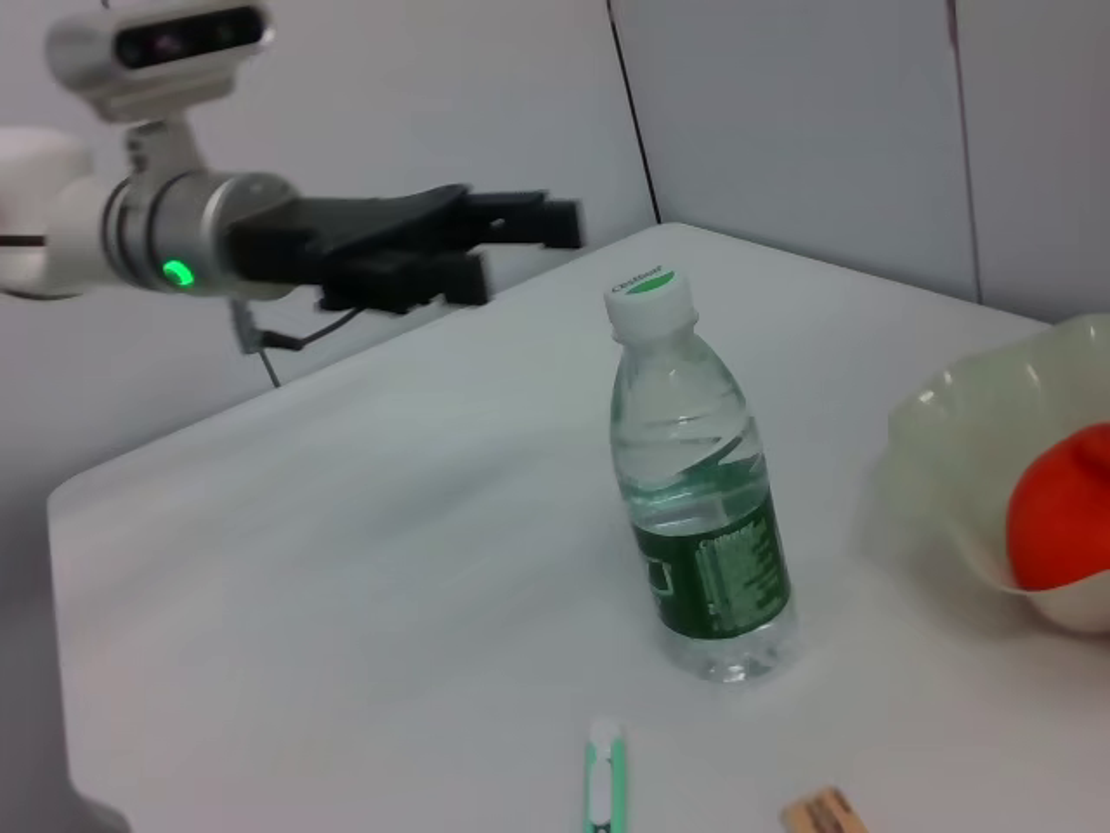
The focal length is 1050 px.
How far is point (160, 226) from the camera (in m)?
0.451
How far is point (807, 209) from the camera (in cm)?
81.6
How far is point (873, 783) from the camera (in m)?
0.384
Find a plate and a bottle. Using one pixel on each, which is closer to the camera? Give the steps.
Plate: at (972, 450), depth ≈ 50.5 cm
Bottle: at (698, 504), depth ≈ 40.1 cm
Compare the depths: 40.1 < 50.5
Closer: bottle
